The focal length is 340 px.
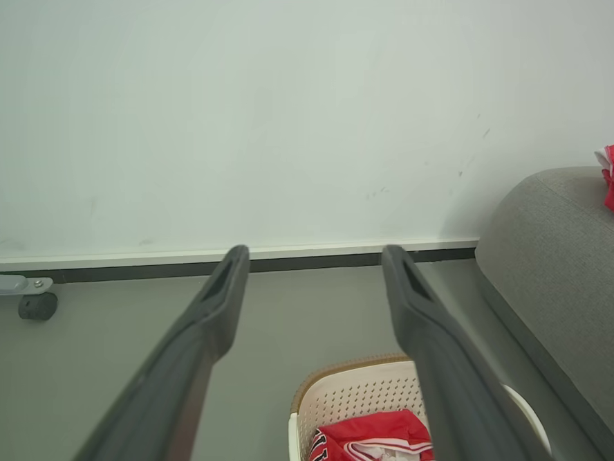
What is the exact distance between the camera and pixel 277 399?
557 millimetres

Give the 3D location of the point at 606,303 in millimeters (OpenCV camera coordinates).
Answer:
(431, 105, 450)

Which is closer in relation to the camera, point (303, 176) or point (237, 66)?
point (237, 66)

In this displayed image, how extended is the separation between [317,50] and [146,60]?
0.908 ft

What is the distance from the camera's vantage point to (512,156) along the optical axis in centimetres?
74.3

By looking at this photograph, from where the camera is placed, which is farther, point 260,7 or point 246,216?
point 246,216

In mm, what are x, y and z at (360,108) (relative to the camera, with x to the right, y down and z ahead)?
(103, -229, 637)

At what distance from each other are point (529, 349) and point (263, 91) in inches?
26.64

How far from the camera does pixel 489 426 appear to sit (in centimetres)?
6.0

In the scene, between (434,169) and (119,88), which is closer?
(119,88)

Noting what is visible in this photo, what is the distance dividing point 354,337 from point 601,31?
772 mm

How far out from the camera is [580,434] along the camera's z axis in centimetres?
51.7

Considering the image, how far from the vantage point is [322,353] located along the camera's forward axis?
2.093ft

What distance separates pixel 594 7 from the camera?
0.59 m

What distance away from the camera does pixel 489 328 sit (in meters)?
0.70

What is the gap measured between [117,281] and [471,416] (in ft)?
2.73

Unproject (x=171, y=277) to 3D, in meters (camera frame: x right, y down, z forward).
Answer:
(-0.310, 0.109, 0.774)

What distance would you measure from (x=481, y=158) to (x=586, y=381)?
47.3 centimetres

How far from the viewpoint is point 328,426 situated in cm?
48.2

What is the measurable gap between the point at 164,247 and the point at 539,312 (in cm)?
74.7

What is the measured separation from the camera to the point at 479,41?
0.60m
